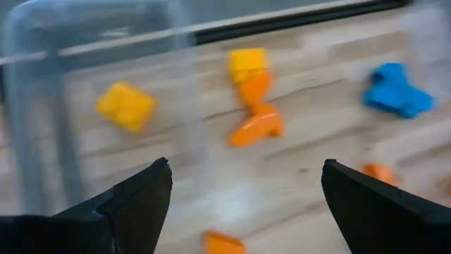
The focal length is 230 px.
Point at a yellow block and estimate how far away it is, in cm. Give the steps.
Location: (126, 106)
Opposite edges: (116, 124), (135, 87)
Size in pixels = sqrt((135 - 116)**2 + (124 - 87)**2) = 42 px
Actual size ~ 6.6 cm
Distance = focal length * actual size / size in pixels = 230 * 6.6 / 42 = 36.1 cm
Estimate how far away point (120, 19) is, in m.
0.28
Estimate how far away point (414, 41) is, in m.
0.51
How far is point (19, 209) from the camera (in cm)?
34.0
